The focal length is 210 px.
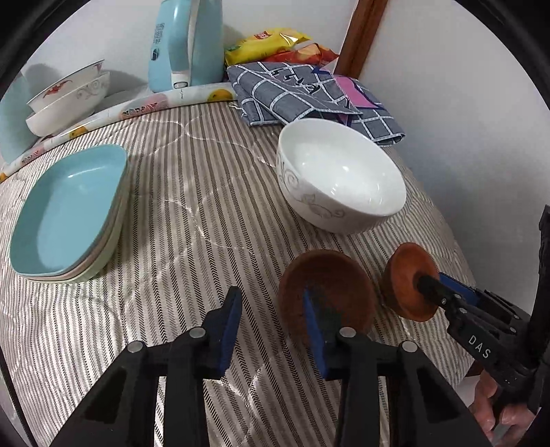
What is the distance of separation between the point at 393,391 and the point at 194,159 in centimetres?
24.4

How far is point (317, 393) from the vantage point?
121 mm

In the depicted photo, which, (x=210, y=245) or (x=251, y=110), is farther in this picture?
(x=251, y=110)

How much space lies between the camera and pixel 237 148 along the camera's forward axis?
227mm

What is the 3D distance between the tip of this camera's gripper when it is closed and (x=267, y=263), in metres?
0.038

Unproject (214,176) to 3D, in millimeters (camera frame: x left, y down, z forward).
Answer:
(56, -62, 198)

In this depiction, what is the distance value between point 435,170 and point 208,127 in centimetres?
45.2

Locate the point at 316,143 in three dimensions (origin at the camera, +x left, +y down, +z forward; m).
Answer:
(-0.046, -0.097, 0.196)

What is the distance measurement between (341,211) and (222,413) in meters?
0.160

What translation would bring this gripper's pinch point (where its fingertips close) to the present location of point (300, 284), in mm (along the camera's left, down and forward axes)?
(-20, -4, 8)

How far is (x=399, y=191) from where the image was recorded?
0.528 feet

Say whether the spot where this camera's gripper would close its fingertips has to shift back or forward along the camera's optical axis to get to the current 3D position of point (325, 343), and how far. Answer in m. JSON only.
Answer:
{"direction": "back", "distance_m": 0.062}

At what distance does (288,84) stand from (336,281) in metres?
0.282

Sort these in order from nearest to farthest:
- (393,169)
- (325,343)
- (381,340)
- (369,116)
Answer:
(325,343), (381,340), (393,169), (369,116)

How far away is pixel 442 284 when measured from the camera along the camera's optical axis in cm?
13.0

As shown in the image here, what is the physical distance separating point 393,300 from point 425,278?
0.146ft

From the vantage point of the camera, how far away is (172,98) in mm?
238

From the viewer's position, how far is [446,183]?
32.4cm

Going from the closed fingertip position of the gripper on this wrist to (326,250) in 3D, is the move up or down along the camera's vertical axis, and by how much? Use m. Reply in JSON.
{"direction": "up", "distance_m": 0.027}

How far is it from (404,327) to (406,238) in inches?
4.12

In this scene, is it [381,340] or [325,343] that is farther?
[381,340]

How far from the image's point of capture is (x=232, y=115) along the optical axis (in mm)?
264

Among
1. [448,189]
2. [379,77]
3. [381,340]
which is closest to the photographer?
[381,340]

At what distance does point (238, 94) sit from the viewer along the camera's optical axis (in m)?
0.247

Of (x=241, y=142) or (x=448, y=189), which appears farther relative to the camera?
(x=448, y=189)

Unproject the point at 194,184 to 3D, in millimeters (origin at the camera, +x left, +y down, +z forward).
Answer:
(74, -53, 190)

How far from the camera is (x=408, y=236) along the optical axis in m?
0.213
